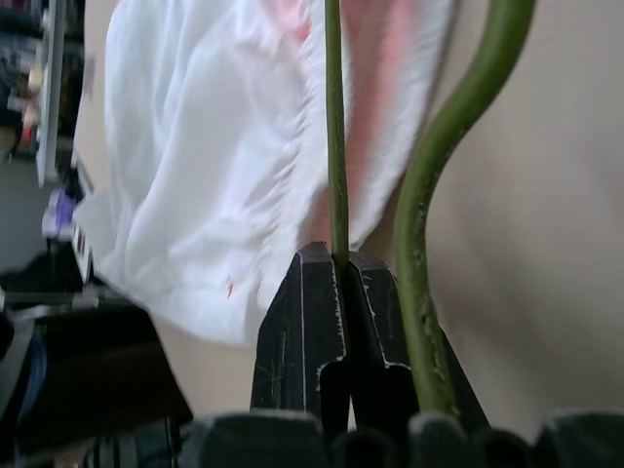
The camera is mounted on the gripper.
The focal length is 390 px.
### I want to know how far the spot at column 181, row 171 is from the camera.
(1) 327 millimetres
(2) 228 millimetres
(2)

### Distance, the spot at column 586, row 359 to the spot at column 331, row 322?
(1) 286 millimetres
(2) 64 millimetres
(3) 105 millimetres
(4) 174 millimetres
(2)

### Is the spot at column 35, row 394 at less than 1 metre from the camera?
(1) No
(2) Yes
(2)

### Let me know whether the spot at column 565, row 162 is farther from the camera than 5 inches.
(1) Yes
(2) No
(2)

